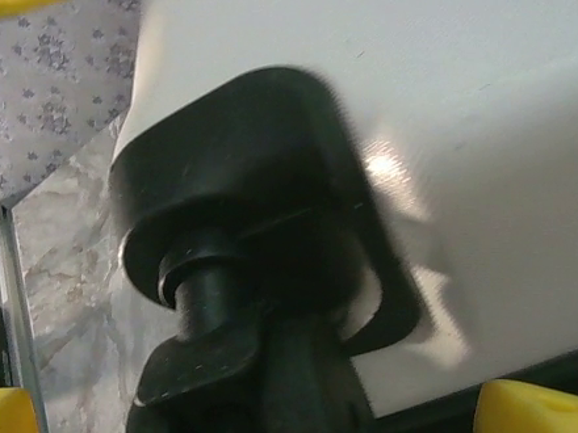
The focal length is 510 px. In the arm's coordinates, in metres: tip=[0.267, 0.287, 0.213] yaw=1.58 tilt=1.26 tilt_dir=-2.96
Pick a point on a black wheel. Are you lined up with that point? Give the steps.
Black wheel: pixel (248, 425)
Where the gripper would land if lowered vertically: (264, 416)
Offset right in the image ≈ -0.007 m
Offset up in the image ≈ 0.002 m
Image right, in the arm's axes = (cos(yaw), sin(yaw)) = (cos(1.58), sin(1.58)) = (-0.009, 1.000)
Image up, in the arm's axes = (-sin(yaw), cos(yaw)) = (-1.000, -0.009)
Move = offset right × image right + offset up × image up = -0.007 × (-0.009, 1.000) + 0.002 × (-1.000, -0.009) = (-0.002, -0.007) m
New position = tip + move = (0.267, 0.287) + (-0.002, -0.007) = (0.265, 0.280) m
Length of the move = √((-0.002)² + (-0.007)²) = 0.007 m
Lined up (within 0.02 m)? 0.007 < 0.02, so yes
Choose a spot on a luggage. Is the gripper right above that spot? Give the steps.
Luggage: pixel (459, 71)
Where the gripper would land if lowered vertically: (264, 416)
Offset right in the image ≈ 0.053 m
Offset up in the image ≈ 0.047 m
Image right, in the arm's axes = (cos(yaw), sin(yaw)) = (cos(1.58), sin(1.58)) = (-0.009, 1.000)
Image up, in the arm's axes = (-sin(yaw), cos(yaw)) = (-1.000, -0.009)
Move = offset right × image right + offset up × image up = 0.053 × (-0.009, 1.000) + 0.047 × (-1.000, -0.009) = (-0.047, 0.053) m
New position = tip + move = (0.267, 0.287) + (-0.047, 0.053) = (0.220, 0.340) m
Length of the move = √((-0.047)² + 0.053²) = 0.071 m
Lined up (within 0.02 m)? 0.071 ≥ 0.02, so no
